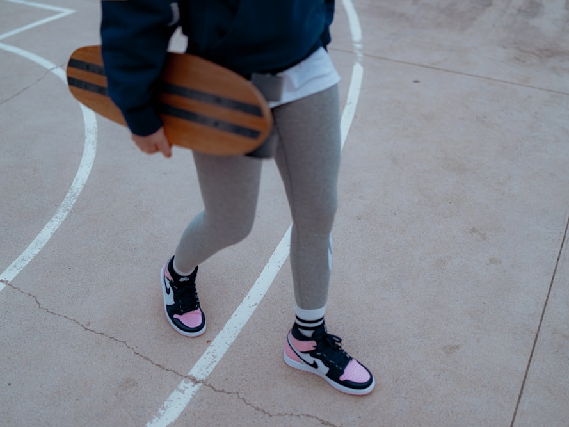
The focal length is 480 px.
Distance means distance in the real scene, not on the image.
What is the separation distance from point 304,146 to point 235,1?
48 cm

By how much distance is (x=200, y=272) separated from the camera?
8.65 feet

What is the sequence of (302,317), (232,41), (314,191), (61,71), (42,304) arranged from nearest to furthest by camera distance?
(232,41) < (314,191) < (302,317) < (42,304) < (61,71)

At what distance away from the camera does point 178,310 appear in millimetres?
2311

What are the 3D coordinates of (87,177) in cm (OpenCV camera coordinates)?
(-135, -25, 328)

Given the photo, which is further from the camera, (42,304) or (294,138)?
(42,304)

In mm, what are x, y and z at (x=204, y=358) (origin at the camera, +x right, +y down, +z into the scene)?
(-369, 667, 2209)

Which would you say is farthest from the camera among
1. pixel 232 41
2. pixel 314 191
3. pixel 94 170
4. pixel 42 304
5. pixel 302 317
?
pixel 94 170

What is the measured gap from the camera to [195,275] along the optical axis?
2.30 meters

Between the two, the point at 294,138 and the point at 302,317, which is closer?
the point at 294,138

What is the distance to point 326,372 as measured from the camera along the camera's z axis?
207 cm

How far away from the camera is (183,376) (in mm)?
2124

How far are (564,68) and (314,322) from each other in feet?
13.1

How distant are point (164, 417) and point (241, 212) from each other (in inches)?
37.0

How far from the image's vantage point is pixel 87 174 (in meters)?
3.31

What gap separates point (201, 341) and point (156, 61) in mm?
1402

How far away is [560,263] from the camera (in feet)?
8.64

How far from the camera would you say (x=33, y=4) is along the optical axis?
624cm

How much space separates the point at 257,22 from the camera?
1.32 m

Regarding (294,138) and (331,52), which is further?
(331,52)

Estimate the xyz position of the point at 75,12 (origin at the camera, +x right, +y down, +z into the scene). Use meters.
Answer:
(-2.57, -2.48, 5.90)

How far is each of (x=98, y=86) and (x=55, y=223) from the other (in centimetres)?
155

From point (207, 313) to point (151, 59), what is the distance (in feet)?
4.74
